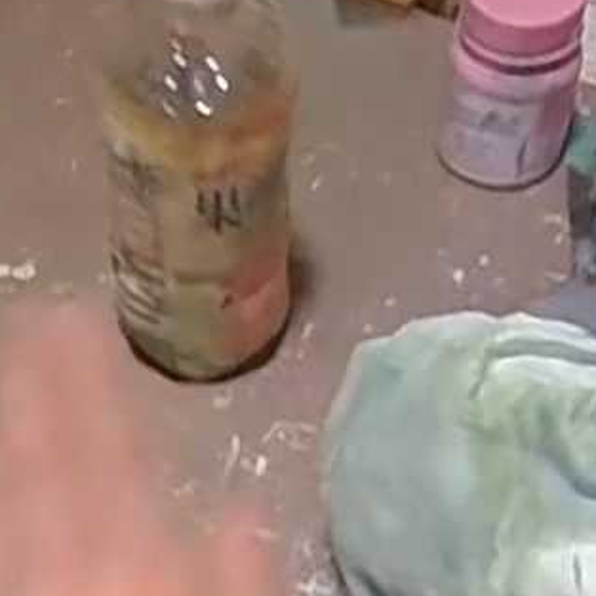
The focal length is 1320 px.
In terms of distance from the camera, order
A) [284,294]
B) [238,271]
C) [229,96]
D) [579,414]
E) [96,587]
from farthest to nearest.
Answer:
[284,294]
[238,271]
[229,96]
[579,414]
[96,587]

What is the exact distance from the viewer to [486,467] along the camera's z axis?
402 mm

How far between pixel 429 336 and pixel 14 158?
28.6 centimetres

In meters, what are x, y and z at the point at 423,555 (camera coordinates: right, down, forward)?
(0.038, 0.078, 0.403)

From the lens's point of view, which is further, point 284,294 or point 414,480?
point 284,294

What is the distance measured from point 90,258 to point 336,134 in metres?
0.13

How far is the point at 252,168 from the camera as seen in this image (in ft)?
1.49

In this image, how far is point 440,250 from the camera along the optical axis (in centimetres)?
59.7

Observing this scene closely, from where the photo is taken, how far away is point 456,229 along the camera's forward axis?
0.60m

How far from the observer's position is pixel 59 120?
653 millimetres

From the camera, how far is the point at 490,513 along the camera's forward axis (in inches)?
15.72

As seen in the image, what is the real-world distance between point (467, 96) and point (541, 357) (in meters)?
0.21

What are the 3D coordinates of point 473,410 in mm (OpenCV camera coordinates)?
(53, 34, 406)

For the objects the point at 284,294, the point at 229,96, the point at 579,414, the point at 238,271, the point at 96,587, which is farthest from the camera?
the point at 284,294

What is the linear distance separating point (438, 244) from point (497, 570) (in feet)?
0.75

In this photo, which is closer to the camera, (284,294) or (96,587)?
(96,587)

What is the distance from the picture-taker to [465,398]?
40.6 cm

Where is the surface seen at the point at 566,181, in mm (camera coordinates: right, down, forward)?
(123, -53, 627)

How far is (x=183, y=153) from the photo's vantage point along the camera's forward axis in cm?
44.3

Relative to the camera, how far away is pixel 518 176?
0.62m

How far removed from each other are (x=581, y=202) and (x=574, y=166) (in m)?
0.02

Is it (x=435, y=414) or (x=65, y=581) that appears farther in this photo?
(x=435, y=414)

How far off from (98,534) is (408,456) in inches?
5.28
